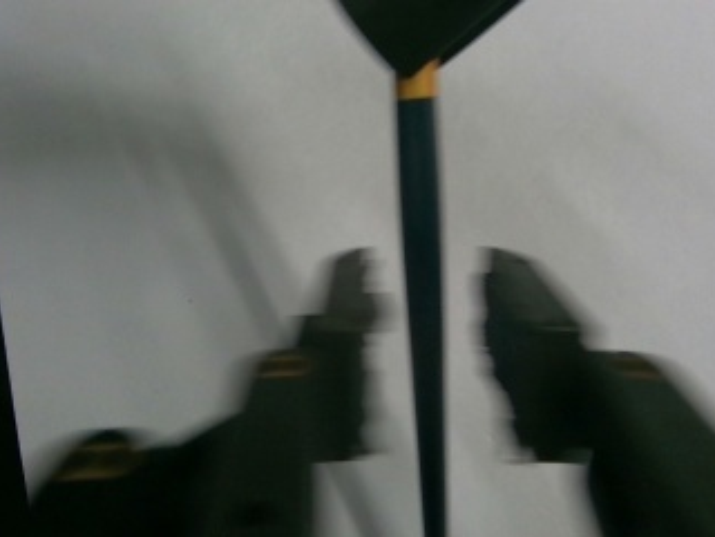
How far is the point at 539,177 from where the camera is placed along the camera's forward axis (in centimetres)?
20.9

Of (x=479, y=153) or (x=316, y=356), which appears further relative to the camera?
(x=479, y=153)

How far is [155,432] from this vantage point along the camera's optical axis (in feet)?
0.50

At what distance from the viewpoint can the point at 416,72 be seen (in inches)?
2.61

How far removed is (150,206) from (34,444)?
9.2cm

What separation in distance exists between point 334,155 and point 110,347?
0.379ft

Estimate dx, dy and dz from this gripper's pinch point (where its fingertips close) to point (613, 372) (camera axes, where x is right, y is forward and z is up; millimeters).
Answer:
(21, -46, -8)

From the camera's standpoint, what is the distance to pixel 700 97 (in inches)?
9.46

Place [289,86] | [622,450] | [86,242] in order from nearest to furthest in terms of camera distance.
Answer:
1. [622,450]
2. [86,242]
3. [289,86]

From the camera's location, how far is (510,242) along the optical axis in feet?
0.63

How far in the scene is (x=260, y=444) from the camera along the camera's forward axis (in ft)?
0.19

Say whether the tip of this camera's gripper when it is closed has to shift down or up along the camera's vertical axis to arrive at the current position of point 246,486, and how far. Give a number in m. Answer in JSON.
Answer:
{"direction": "down", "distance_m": 0.016}

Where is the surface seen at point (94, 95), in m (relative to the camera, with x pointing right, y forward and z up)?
(-0.122, 0.232, 0.081)

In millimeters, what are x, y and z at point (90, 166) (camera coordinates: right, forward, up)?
(-112, 208, 43)

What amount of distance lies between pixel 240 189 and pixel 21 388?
10.2 centimetres

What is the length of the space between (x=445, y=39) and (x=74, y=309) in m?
0.16

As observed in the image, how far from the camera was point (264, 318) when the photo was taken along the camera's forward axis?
0.569ft

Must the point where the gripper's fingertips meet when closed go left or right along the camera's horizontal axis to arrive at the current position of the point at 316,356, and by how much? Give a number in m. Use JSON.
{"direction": "left", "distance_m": 0.021}

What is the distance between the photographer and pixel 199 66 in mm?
244

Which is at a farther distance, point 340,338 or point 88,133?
point 88,133

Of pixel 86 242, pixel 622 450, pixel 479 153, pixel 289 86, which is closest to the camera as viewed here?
pixel 622 450

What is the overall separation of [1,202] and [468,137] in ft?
0.65

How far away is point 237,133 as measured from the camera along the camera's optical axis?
22.1cm

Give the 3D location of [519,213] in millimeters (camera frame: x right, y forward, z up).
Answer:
(68, 199, 23)

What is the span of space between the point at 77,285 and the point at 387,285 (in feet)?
0.37

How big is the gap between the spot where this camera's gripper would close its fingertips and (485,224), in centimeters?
9.6
